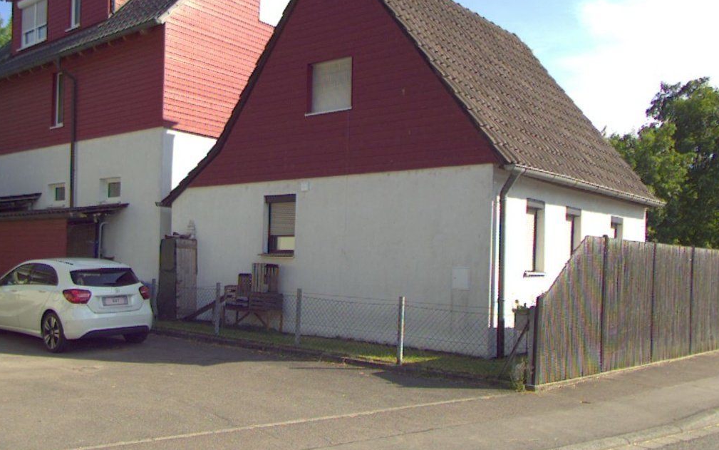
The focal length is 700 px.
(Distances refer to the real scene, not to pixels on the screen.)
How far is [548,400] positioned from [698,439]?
1.64 meters

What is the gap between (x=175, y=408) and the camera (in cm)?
758

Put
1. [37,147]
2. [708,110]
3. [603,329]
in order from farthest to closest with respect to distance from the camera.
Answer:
1. [708,110]
2. [37,147]
3. [603,329]

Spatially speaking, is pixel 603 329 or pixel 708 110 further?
pixel 708 110

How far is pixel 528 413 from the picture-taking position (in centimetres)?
806

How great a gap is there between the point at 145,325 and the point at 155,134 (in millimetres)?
5491

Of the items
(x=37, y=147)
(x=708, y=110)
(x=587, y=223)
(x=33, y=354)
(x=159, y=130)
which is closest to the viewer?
(x=33, y=354)

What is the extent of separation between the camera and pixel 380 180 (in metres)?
11.8

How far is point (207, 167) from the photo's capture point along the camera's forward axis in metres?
14.1

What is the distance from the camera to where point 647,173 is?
33.8 meters

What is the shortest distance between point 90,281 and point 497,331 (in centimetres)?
644

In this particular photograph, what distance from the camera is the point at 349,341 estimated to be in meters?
12.0

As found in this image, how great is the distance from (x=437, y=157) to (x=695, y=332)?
613 centimetres

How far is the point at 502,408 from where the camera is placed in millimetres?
8172

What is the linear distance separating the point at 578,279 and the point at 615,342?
1585 millimetres

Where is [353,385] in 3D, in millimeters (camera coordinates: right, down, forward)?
(-86, 2032, 9269)

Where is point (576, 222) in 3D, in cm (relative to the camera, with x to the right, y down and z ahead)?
(391, -1, 1382)

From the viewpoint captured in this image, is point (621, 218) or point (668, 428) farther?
point (621, 218)

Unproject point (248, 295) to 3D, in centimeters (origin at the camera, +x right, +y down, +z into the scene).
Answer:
(-203, 123, 1264)

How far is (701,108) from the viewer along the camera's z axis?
138ft

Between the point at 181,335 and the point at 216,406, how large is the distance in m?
5.29

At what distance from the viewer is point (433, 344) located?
36.6 ft

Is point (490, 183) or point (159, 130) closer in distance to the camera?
point (490, 183)
